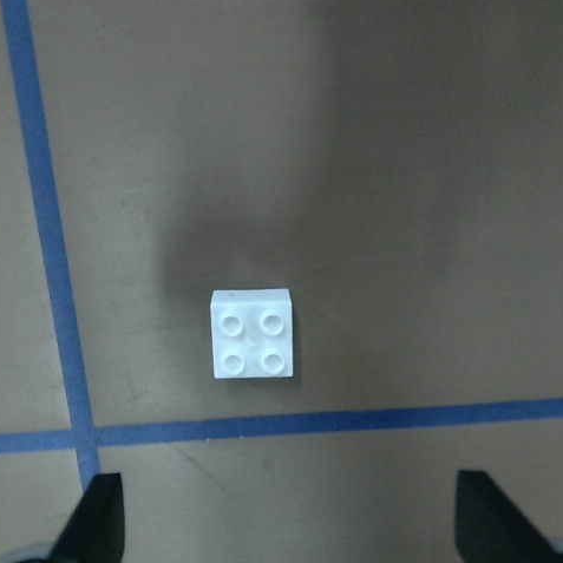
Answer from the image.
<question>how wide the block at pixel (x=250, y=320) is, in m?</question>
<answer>0.03 m</answer>
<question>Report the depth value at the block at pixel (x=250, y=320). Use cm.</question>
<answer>22 cm</answer>
